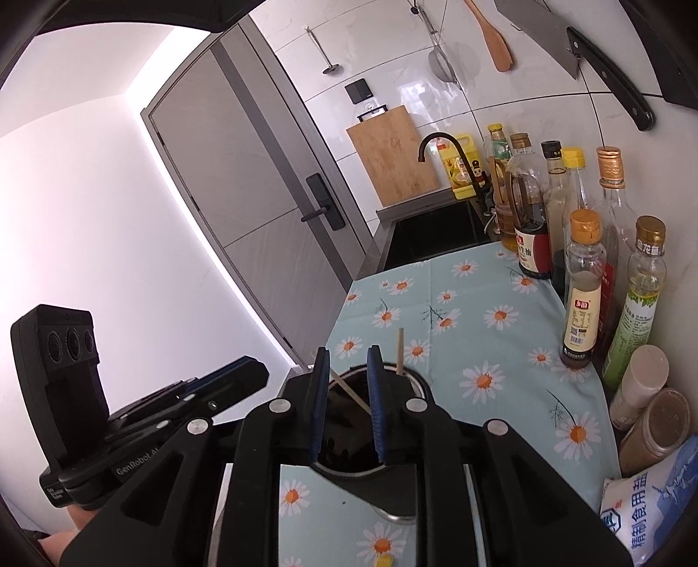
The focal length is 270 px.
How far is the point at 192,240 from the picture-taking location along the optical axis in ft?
4.63

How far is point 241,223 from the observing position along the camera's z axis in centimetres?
135.4

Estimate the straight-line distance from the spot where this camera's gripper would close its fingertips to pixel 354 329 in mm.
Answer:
435

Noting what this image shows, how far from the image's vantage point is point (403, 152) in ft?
3.04

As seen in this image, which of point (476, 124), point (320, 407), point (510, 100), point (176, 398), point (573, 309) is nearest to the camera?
point (320, 407)

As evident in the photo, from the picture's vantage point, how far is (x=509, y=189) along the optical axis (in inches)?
14.26

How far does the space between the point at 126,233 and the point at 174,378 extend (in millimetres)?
810

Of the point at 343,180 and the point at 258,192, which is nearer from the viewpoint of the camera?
the point at 343,180

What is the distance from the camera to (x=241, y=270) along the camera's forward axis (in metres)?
1.54

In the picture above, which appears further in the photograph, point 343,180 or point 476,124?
point 343,180

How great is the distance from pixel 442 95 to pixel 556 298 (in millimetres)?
853

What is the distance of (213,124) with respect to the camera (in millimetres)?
1042

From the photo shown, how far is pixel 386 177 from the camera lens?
1001 millimetres

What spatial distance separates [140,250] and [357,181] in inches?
45.86

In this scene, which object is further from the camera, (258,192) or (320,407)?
(258,192)

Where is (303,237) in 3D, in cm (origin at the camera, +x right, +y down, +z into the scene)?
(-21.5, -25.9, 131.7)

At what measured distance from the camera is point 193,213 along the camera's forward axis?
137.1 cm

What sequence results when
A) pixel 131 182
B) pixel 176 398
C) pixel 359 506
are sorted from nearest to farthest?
1. pixel 176 398
2. pixel 359 506
3. pixel 131 182

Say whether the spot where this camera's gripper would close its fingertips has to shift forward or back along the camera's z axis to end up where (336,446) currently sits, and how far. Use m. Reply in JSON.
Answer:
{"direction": "forward", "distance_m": 0.075}

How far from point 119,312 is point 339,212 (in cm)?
118.8

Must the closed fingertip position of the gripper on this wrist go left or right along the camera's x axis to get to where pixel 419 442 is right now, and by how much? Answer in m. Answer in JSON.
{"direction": "right", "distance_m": 0.020}

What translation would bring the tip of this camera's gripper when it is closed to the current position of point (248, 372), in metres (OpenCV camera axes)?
(-0.058, 0.012, 0.014)

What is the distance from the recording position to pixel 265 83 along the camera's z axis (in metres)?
0.89

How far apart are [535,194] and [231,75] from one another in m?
1.32

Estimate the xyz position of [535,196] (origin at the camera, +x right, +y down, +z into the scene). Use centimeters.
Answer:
(30.7, -15.1, 33.7)

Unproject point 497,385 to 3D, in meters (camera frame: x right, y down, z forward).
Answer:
(0.198, 0.127, 0.297)

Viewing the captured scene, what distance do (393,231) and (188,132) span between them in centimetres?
121.5
